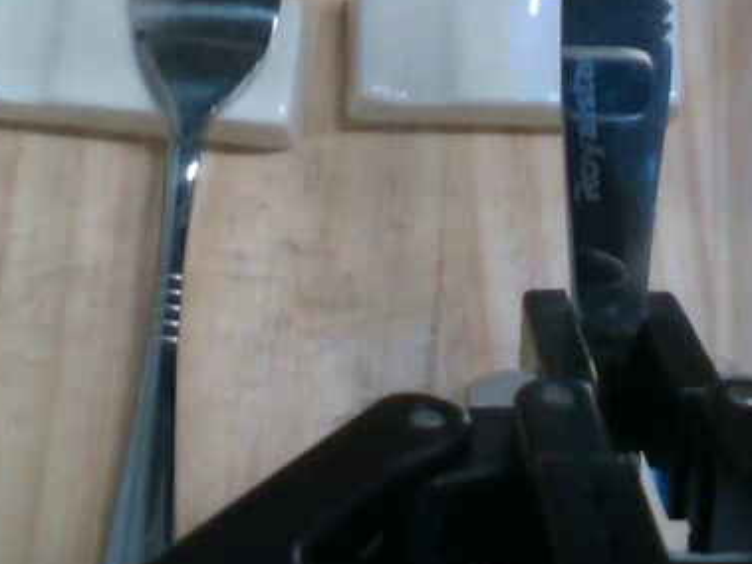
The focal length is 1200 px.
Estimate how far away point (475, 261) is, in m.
0.276
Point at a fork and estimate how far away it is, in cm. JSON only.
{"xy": [205, 20], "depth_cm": 26.5}
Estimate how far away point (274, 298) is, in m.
0.271
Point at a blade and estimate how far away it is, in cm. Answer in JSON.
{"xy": [614, 64], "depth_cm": 16.9}
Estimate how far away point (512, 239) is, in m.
0.278
